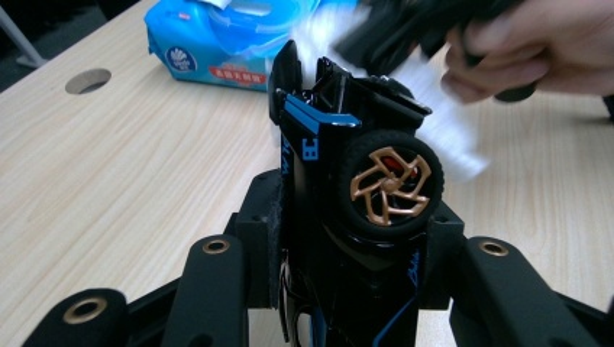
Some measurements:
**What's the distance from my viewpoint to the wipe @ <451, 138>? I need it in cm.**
26.6 cm

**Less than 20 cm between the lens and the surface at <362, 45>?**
yes

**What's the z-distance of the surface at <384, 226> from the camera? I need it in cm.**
7.3 cm

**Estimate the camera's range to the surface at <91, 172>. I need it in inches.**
10.6 in

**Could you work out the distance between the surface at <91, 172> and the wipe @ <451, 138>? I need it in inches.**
12.2 in

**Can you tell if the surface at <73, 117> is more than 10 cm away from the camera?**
yes

